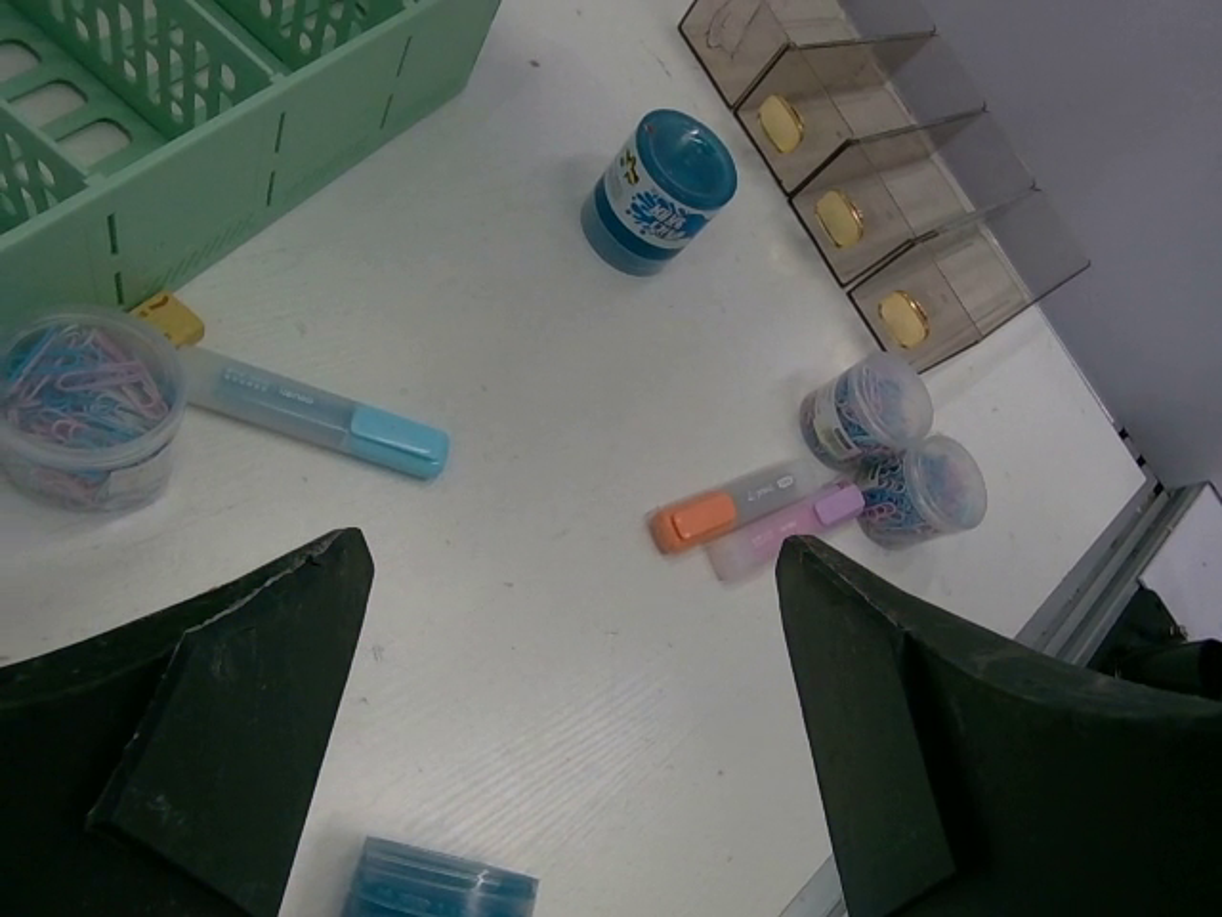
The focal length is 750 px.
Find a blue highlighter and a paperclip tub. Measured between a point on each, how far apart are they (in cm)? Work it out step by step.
Blue highlighter: pixel (316, 409), depth ~ 31.9 cm
Paperclip tub: pixel (88, 405), depth ~ 25.4 cm
Offset in the image plane ~ 5.4 cm
Depth offset = 31.9 - 25.4 = 6.5 cm
Straight-line distance = sqrt(offset in the image plane**2 + depth offset**2) = sqrt(5.4**2 + 6.5**2) = 8.5 cm
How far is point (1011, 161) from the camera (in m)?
0.65
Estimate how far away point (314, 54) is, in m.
0.37
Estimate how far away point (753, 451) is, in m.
0.45
